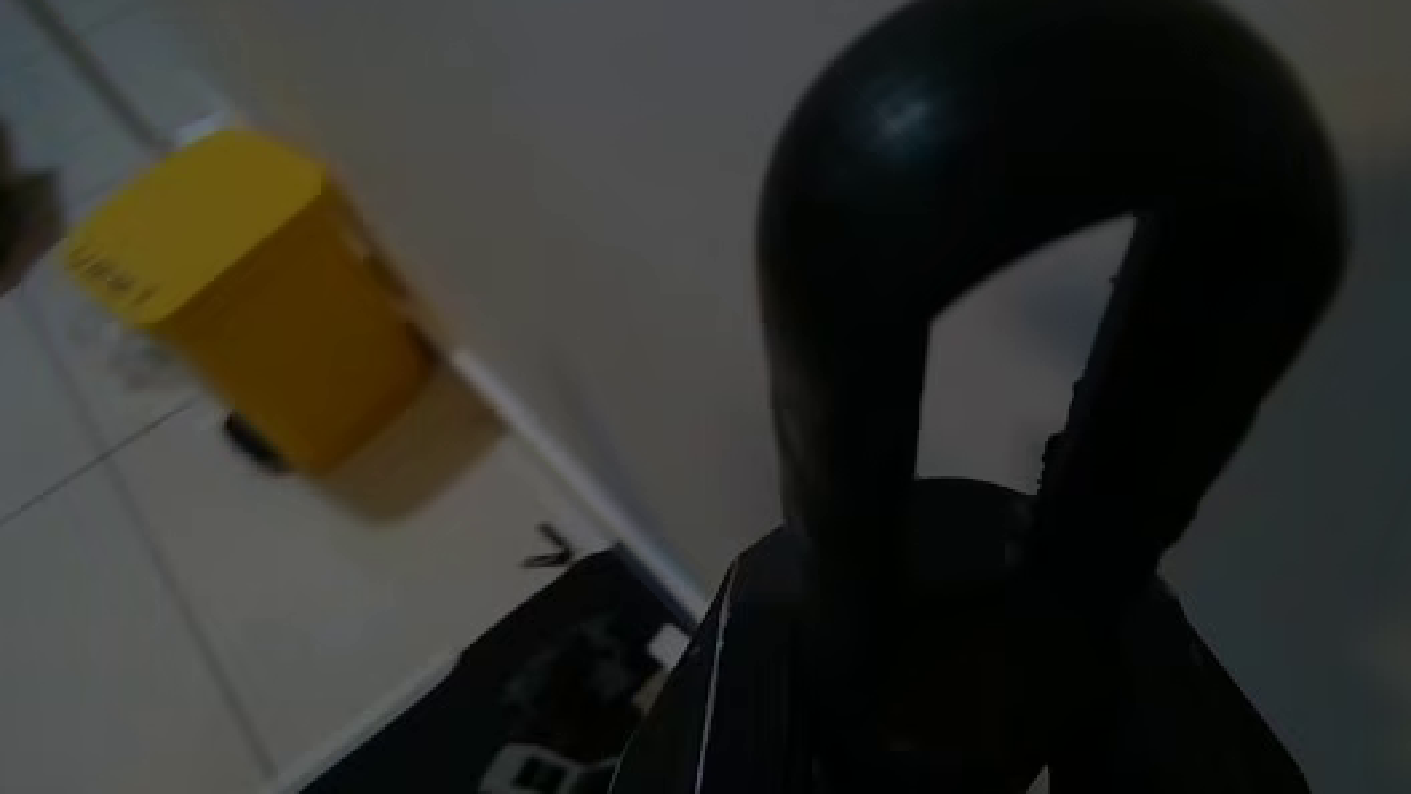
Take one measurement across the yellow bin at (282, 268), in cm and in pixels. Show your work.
Physical size ≈ 18.6 cm
Opposite edges: (196, 368), (340, 203)
Apparent size = √((340 − 196)² + (368 − 203)²) = 219 px
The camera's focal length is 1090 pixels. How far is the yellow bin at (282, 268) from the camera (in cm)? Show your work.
Depth = focal length × physical size / apparent size = 1090 × 18.6 / 219 = 92.6 cm
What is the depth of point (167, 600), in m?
1.00
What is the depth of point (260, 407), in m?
0.98
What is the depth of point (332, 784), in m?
0.88
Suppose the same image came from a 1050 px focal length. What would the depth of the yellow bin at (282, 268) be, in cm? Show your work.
Depth = focal length × physical size / apparent size = 1050 × 18.6 / 219 = 89.2 cm
